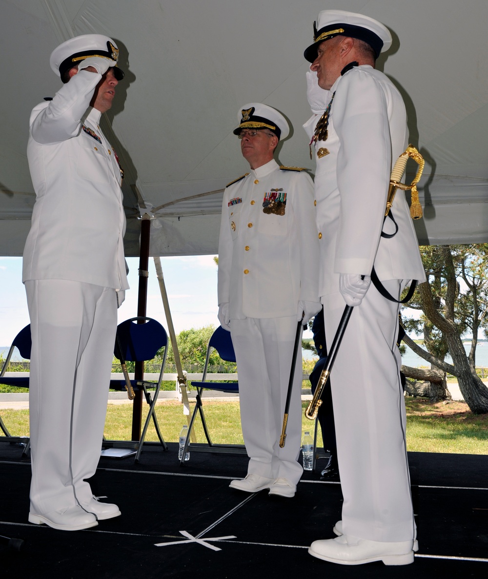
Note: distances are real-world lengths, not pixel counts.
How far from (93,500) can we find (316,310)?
128cm

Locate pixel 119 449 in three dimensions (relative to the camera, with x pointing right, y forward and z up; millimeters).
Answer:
(-926, 4141, -1196)

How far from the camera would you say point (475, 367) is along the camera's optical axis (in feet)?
32.6

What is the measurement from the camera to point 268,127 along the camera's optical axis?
3.02 metres

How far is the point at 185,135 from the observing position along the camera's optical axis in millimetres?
4371

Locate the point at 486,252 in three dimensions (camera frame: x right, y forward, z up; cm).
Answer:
(437, 1001, 66)

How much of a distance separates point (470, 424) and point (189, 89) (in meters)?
7.70

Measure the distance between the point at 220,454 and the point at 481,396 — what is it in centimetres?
691

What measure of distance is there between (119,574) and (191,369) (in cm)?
1382

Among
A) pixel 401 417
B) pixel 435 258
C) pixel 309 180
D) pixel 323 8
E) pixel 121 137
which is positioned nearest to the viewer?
pixel 401 417

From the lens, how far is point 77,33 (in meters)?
3.94

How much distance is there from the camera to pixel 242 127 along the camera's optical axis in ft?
10.00

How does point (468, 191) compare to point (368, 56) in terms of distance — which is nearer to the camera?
point (368, 56)

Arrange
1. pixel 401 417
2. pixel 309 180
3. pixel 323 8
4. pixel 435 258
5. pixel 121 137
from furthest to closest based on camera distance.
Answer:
pixel 435 258 > pixel 121 137 > pixel 323 8 > pixel 309 180 > pixel 401 417

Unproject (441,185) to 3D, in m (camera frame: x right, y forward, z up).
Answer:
(1.48, 4.15, 0.78)

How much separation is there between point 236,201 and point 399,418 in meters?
1.72

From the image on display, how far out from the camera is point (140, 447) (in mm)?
3686

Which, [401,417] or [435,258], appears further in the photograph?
[435,258]

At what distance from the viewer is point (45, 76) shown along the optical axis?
13.4 ft

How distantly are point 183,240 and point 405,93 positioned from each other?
210 cm

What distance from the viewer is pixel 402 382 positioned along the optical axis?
3051mm

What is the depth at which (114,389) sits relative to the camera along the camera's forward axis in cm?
385

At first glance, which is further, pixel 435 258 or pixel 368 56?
pixel 435 258
